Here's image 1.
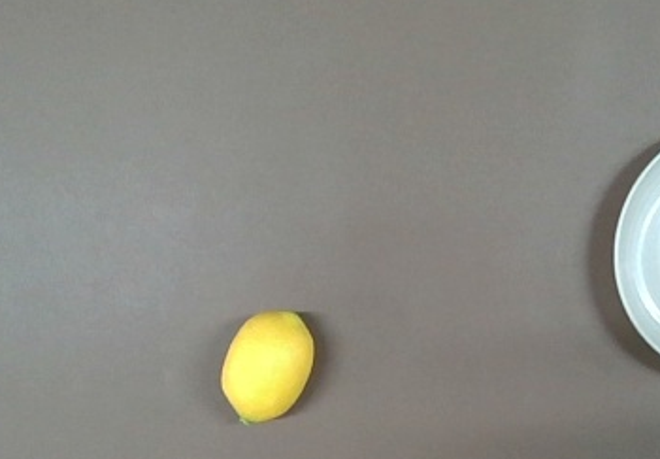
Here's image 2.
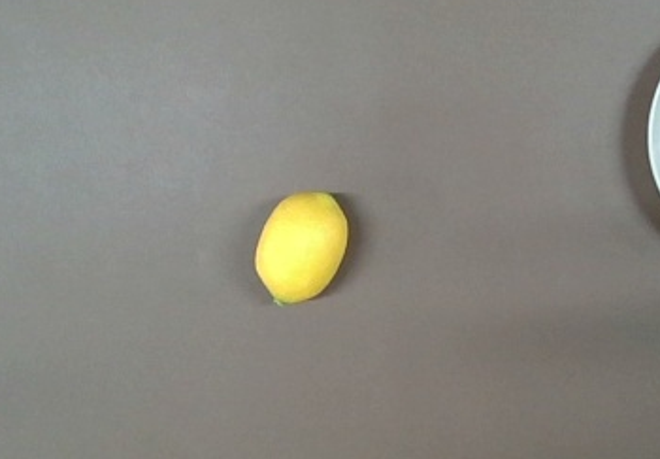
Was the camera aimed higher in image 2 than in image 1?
no
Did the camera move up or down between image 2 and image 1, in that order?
up
